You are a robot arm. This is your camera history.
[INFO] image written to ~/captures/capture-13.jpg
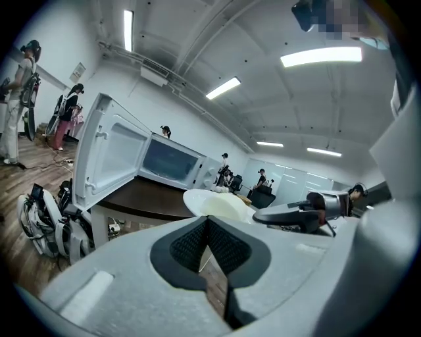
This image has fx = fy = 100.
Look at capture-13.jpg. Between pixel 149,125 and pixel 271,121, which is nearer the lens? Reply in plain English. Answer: Pixel 149,125 is nearer the lens.
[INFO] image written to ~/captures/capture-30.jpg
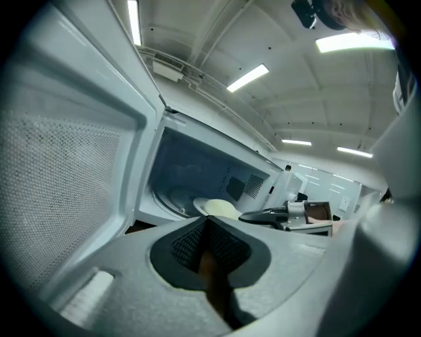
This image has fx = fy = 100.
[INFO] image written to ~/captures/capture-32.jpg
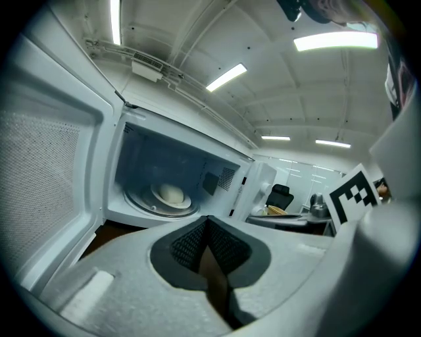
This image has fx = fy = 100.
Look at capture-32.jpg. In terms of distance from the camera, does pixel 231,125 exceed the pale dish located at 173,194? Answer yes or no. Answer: Yes
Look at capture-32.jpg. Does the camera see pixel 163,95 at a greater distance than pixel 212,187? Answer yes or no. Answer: Yes
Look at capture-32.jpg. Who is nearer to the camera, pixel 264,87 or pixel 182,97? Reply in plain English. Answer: That would be pixel 264,87.
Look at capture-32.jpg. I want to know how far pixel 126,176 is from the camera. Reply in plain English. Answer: 0.28 metres, roughly.
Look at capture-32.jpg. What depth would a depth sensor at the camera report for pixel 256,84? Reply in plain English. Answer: Pixel 256,84 sits about 2.35 metres away.
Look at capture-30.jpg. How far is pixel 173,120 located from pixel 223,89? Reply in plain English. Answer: About 3.59 metres.
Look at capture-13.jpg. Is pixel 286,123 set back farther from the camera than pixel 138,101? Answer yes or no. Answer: Yes
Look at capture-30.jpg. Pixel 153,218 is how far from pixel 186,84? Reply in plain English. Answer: That's roughly 3.94 metres.
